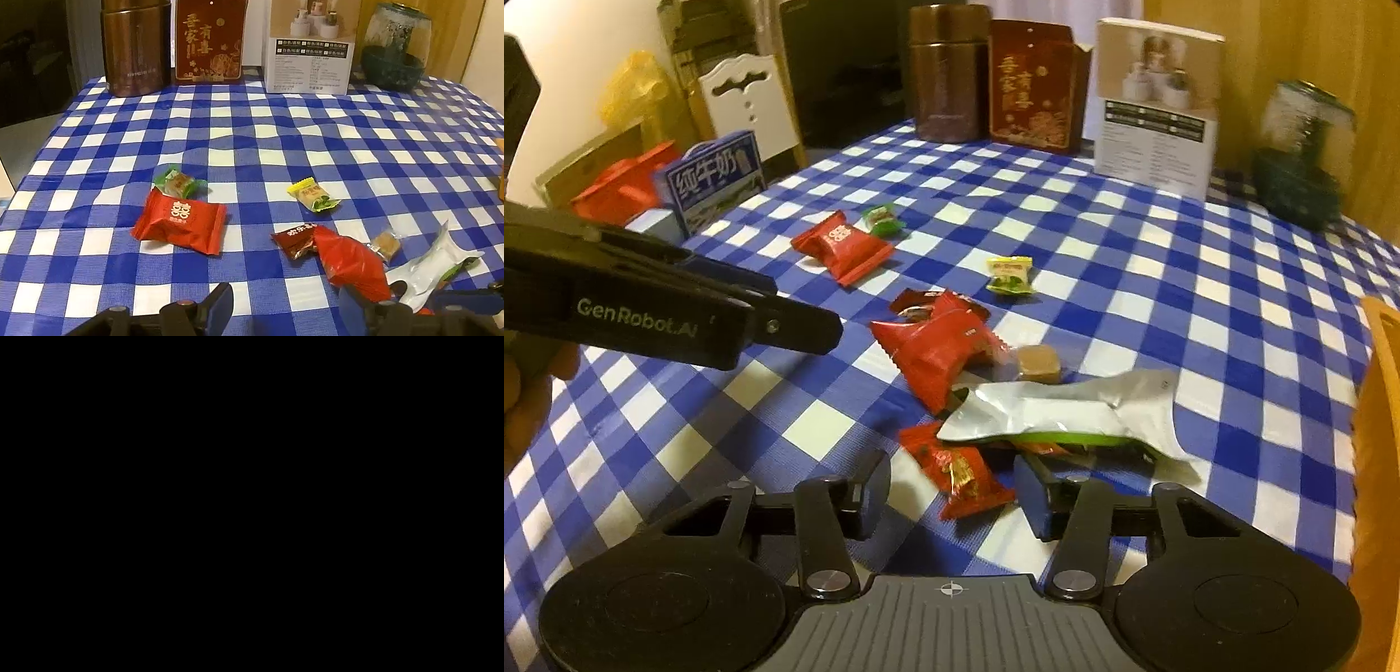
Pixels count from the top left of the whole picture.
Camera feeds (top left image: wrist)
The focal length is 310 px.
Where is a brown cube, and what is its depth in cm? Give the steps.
Position in the image: (385, 244)
Edge pixels: (377, 235), (397, 253)
Size in pixels = √((397 − 377)² + (253 − 235)²) = 27 px
Physical size ≈ 2.2 cm
Distance = focal length × physical size ÷ size in pixels = 310 × 2.2 ÷ 27 = 25.3 cm
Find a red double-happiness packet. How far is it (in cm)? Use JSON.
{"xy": [180, 222], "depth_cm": 21.9}
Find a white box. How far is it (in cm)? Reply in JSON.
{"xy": [311, 34], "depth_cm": 40.1}
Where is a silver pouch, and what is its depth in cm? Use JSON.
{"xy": [432, 266], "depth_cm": 21.9}
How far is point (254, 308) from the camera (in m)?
0.203
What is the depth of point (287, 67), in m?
0.435
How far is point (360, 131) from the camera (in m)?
0.398
